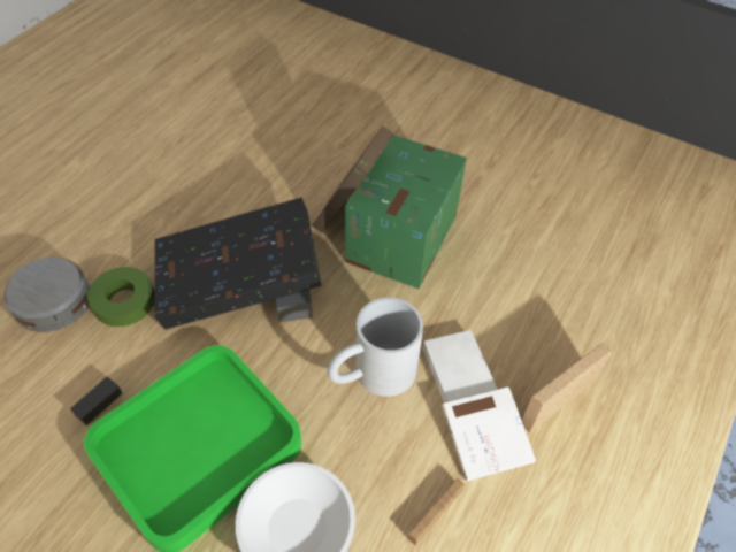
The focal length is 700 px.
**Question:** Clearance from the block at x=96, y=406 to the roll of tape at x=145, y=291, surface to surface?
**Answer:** 7.2 centimeters

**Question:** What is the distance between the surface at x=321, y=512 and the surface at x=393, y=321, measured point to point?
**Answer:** 20.3 centimeters

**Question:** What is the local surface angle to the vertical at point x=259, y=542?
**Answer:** 52°

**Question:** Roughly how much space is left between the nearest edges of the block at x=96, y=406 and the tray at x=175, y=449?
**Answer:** 1.9 centimeters

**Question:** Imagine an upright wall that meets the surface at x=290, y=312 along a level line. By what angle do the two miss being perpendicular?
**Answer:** 89°

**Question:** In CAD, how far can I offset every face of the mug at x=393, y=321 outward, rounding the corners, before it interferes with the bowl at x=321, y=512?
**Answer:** 8.6 centimeters

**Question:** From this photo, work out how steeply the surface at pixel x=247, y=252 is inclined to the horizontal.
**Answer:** 13°

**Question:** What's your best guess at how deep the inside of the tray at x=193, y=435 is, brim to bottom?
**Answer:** 1.9 centimeters

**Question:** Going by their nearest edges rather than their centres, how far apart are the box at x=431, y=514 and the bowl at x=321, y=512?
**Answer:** 5.1 centimeters

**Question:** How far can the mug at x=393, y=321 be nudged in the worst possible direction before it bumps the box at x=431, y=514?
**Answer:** 11.0 centimeters

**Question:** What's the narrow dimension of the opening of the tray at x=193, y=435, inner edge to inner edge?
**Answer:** 13.6 centimeters

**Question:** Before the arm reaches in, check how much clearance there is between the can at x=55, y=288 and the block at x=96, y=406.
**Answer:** 9.3 centimeters

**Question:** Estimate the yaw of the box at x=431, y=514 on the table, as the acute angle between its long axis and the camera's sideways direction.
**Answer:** 48°

